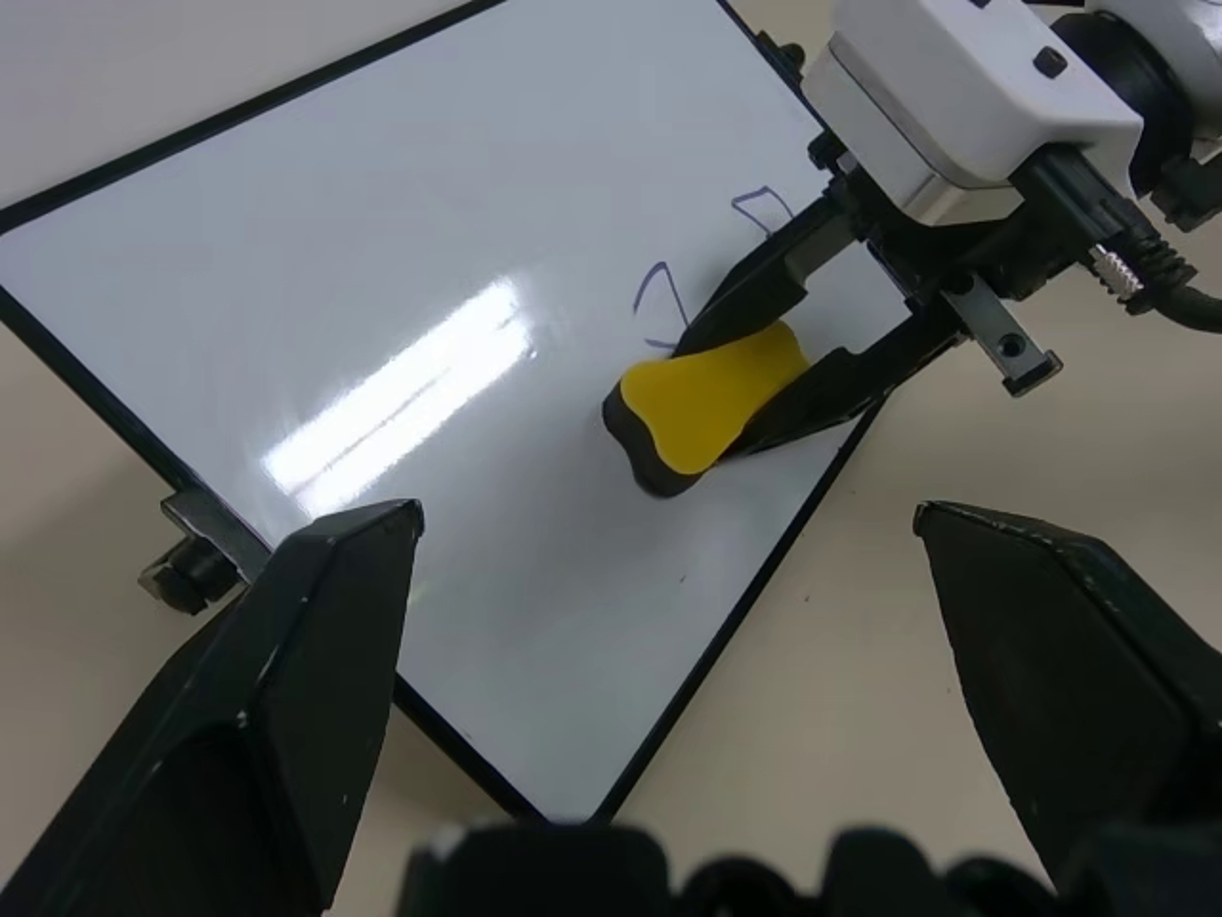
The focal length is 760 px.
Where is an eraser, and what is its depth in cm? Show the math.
Location: (711, 402)
Endpoints: (673, 358), (739, 435)
Size in the image = √((739 - 673)² + (435 - 358)²) = 101 px
Actual size ≈ 2.9 cm
Distance = focal length · actual size / size in the image = 760 · 2.9 / 101 = 21.8 cm
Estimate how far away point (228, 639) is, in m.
0.064
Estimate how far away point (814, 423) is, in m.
0.207
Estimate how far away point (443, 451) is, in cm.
19.9
